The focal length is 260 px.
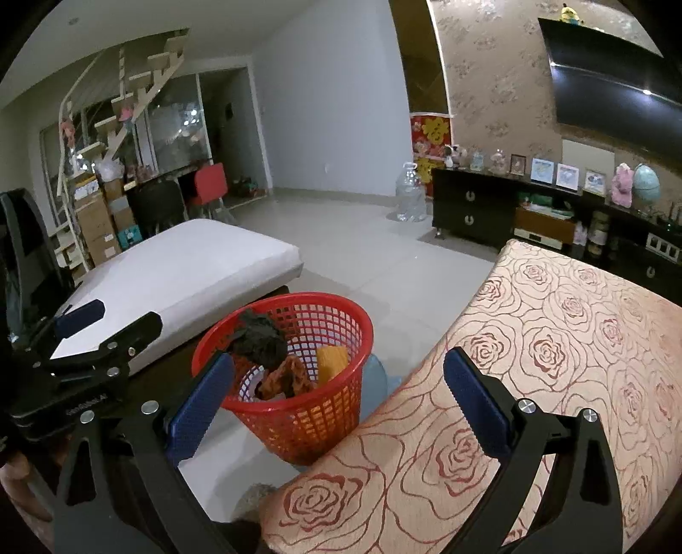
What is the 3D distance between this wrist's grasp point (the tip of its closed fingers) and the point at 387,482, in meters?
0.161

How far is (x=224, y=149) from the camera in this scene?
13.682 feet

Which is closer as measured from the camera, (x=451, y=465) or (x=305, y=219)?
(x=451, y=465)

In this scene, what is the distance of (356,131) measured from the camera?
2131 mm

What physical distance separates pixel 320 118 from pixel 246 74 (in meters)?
1.806

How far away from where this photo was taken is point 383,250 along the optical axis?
1512 mm

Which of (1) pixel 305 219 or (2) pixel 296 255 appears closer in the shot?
(2) pixel 296 255

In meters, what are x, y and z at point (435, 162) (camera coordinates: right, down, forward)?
(0.713, -0.869, 1.704)

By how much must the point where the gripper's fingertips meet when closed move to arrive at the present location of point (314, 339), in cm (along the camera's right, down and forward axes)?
(-3.7, 5.2, 25.6)

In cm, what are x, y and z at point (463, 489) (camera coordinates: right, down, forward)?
(11.1, 18.7, 15.9)

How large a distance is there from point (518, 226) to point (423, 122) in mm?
1043

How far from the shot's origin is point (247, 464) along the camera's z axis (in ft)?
1.741

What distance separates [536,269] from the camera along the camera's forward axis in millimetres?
432

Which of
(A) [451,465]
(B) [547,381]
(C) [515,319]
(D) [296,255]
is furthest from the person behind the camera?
(D) [296,255]

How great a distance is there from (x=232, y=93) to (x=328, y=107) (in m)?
2.303

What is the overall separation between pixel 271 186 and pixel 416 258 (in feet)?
9.681

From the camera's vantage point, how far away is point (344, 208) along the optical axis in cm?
238.4

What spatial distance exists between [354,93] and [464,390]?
2503 millimetres

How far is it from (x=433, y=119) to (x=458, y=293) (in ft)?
4.298

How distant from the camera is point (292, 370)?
29.3 cm

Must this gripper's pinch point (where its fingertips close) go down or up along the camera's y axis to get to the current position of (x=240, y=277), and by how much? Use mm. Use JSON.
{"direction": "up", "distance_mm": 44}

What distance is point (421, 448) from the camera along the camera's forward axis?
0.680 feet

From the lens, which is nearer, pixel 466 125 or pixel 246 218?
pixel 466 125

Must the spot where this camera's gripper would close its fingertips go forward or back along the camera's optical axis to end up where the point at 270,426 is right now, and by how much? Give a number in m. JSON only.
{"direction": "forward", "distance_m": 0.091}

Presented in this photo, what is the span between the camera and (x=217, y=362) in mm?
94

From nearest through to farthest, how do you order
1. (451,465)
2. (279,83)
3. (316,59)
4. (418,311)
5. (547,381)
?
(451,465) < (547,381) < (418,311) < (316,59) < (279,83)

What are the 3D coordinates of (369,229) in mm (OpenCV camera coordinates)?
(215, -365, 1829)
